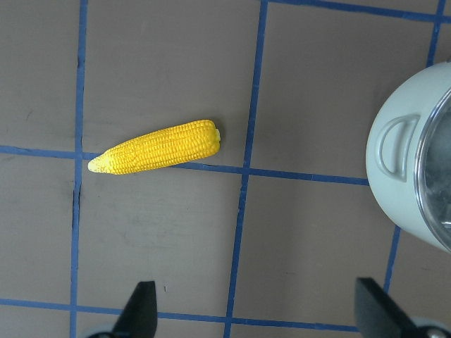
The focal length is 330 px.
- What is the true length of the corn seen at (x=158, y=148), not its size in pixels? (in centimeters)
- It's 18.6 centimeters long.
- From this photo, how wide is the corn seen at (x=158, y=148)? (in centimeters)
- Close to 4.7 centimeters.
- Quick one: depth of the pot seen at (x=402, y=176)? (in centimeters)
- Looks like 35.3 centimeters.
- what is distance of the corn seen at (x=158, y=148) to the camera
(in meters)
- The camera is 0.420 meters from the corn seen at (x=158, y=148).
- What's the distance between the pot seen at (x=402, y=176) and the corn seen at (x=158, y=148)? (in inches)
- roughly 11.3 inches
